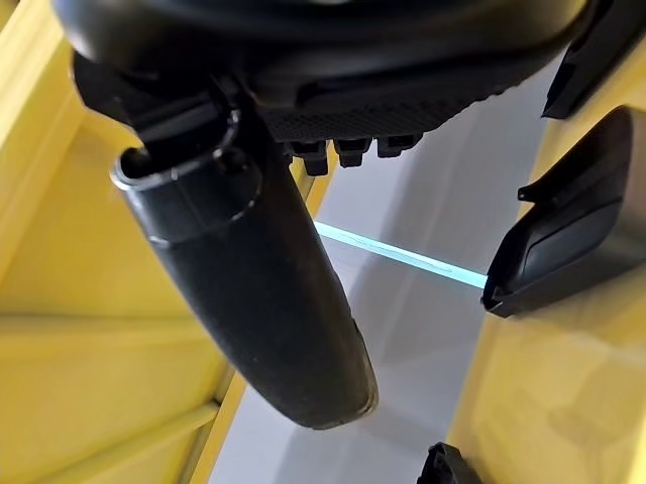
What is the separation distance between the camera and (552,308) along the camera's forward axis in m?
0.347

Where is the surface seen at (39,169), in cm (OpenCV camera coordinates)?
(-15.7, -4.6, 16.9)

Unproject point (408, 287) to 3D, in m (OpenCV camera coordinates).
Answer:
(0.199, 0.083, 0.705)

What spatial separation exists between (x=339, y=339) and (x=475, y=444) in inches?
19.33

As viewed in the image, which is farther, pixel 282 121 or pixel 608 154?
pixel 608 154

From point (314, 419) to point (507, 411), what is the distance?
40.4 centimetres

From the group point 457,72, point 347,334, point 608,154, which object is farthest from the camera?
point 608,154

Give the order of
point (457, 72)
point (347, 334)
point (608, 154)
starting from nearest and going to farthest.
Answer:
point (457, 72)
point (347, 334)
point (608, 154)

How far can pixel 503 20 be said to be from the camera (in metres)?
0.041

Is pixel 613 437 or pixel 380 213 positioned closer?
pixel 613 437

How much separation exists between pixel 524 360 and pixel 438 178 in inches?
21.55

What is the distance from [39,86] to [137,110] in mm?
173

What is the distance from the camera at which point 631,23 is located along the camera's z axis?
0.341m

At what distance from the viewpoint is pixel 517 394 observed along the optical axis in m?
0.364

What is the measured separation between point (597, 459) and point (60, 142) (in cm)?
40.5

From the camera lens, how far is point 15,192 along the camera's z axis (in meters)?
0.163

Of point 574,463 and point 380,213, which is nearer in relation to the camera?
point 574,463

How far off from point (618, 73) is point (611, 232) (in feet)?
1.067

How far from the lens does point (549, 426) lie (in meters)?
0.282

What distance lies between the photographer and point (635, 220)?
0.209 metres

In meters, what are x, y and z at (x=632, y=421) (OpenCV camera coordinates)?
(0.204, 0.112, 0.196)

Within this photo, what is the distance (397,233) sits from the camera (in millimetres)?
796

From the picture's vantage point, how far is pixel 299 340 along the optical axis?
6.7 cm
